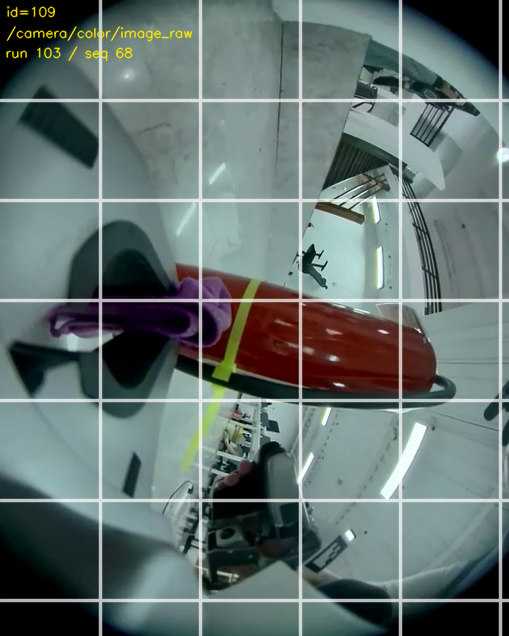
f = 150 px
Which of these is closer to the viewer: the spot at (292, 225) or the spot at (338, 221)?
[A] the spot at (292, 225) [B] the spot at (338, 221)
A

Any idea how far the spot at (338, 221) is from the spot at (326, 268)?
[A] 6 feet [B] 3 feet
A

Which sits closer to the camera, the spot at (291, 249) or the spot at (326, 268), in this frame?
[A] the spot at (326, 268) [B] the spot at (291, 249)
B

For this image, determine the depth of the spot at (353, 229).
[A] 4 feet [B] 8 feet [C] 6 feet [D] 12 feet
D

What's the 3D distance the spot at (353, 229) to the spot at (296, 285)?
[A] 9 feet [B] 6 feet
A

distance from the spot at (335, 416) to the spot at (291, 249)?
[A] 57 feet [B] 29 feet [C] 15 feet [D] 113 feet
C

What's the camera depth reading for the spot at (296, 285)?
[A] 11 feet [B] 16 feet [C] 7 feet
A

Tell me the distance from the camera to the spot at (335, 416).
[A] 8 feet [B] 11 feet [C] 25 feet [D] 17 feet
B

